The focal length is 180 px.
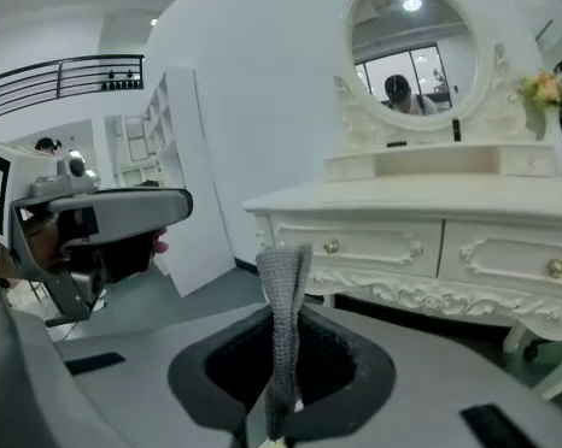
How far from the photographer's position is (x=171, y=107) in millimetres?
1163

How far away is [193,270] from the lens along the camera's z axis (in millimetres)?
1429

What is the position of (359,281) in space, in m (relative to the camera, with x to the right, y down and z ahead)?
(0.168, 0.125, 0.363)

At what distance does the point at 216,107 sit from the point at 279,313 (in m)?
1.450

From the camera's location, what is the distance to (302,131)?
78.4 centimetres

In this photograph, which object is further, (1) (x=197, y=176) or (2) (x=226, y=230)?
(2) (x=226, y=230)

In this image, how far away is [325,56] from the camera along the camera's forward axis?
571mm

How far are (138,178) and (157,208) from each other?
237.9 centimetres

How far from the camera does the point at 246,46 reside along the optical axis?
0.797 meters

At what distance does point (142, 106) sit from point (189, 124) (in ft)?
6.011

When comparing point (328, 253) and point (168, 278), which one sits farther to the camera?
point (168, 278)

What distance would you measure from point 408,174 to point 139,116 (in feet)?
8.311

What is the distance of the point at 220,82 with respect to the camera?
1.037 m

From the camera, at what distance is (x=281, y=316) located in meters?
0.099

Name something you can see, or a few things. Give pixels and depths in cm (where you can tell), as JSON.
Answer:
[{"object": "oval mirror", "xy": [411, 29]}, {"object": "small grey cloth", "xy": [284, 295], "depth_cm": 10.1}]

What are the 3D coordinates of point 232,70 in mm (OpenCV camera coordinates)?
(-328, -976, 930)

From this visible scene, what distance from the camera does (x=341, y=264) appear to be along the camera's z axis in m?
0.380

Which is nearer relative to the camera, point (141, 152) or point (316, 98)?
point (316, 98)
